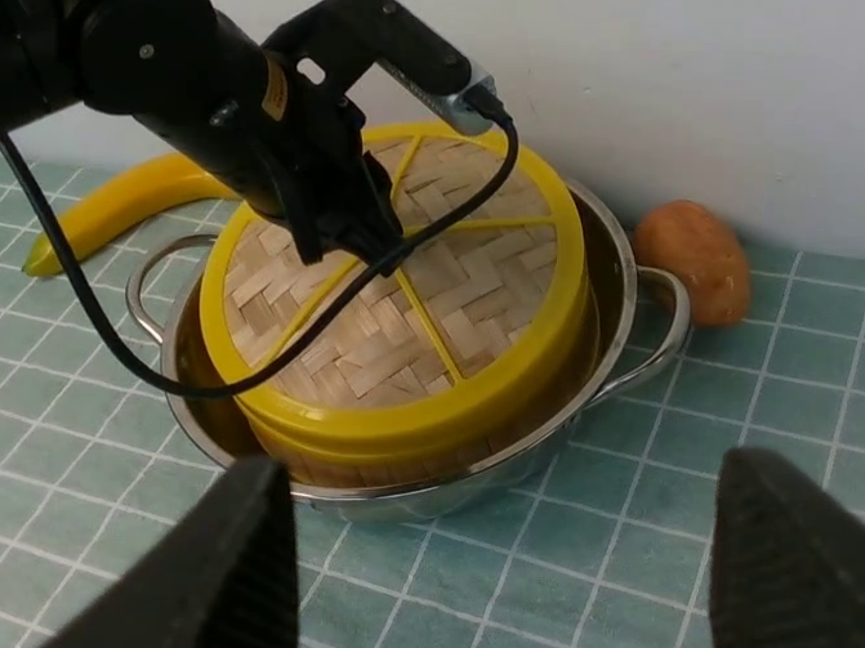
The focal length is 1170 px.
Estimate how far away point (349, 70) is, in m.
0.530
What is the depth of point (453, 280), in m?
0.646
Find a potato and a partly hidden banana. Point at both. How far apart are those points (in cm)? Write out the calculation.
Potato: at (689, 247), depth ≈ 69.8 cm
Partly hidden banana: at (161, 183), depth ≈ 87.1 cm
Difference across the image ≈ 36.2 cm
Depth difference = 87.1 − 69.8 = 17.3 cm
Total distance = √(difference across the image² + depth difference²) = √(36.2² + 17.3²) = 40.1 cm
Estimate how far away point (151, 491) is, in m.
0.710
